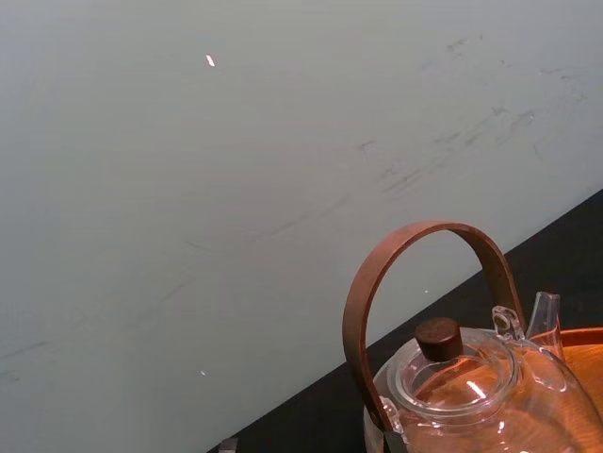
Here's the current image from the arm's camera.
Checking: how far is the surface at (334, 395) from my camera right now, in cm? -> Approximately 42.4 centimeters
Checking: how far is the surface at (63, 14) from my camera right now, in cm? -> Approximately 32.7 centimeters
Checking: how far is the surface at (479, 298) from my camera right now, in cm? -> Approximately 45.2 centimeters
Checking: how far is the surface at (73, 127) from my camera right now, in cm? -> Approximately 34.5 centimeters
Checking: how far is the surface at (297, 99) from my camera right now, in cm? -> Approximately 39.3 centimeters
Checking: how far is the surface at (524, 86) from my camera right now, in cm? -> Approximately 47.0 centimeters
